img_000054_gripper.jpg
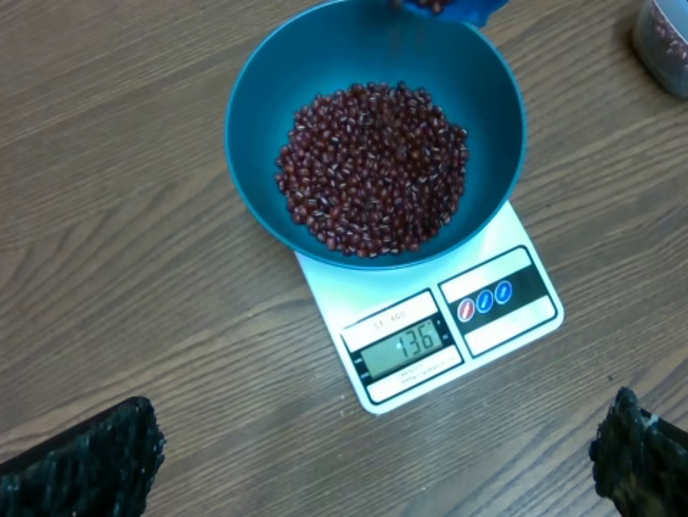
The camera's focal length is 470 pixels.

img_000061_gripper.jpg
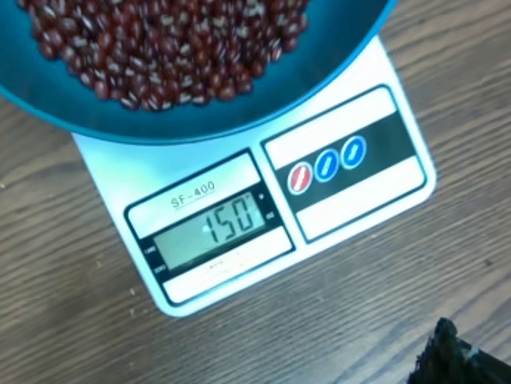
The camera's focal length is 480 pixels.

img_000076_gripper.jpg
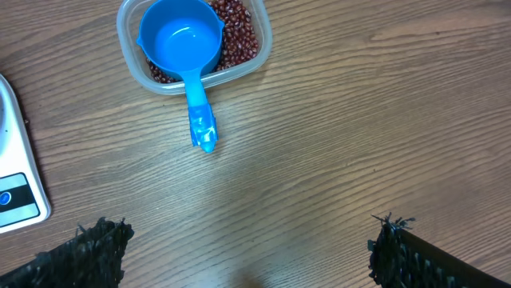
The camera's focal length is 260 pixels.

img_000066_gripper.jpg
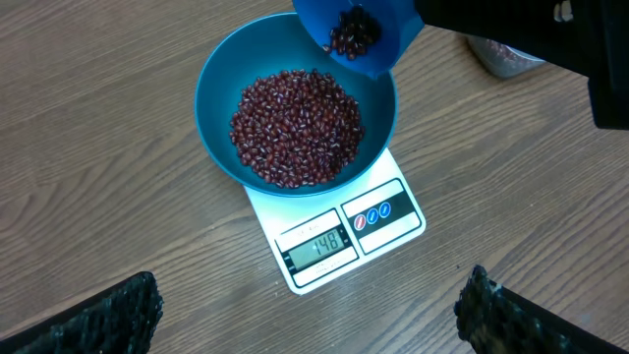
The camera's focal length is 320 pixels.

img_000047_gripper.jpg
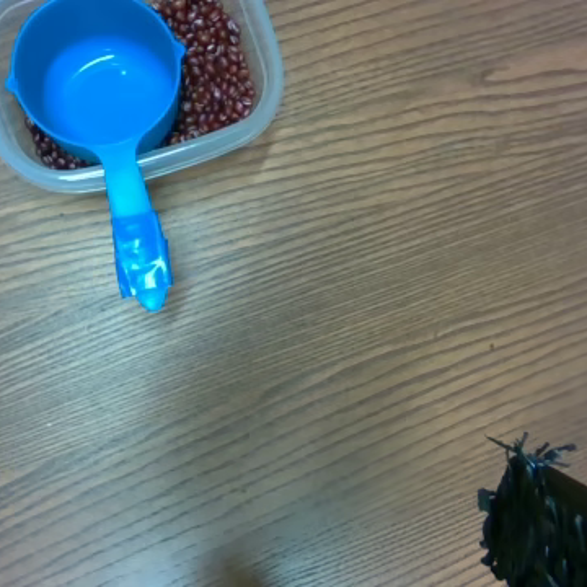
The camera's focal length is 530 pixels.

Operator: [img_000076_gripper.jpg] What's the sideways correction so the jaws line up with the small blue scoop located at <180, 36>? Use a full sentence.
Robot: Centering the tool tip on the small blue scoop located at <180, 36> calls for a sideways translation of 9.3 cm left.
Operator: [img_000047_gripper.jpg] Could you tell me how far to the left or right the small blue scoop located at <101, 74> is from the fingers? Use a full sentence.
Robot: Measured sideways from the fingers, the position of the small blue scoop located at <101, 74> is 8.9 cm left.
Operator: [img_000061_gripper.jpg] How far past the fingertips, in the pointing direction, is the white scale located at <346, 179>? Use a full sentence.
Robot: The forward offset of the white scale located at <346, 179> from the gripper's fingertips along the gripper's axis is 14.3 cm.
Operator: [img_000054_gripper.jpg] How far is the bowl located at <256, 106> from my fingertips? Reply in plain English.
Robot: Straight-line range from the fingertips to the bowl located at <256, 106>: 24.1 cm.
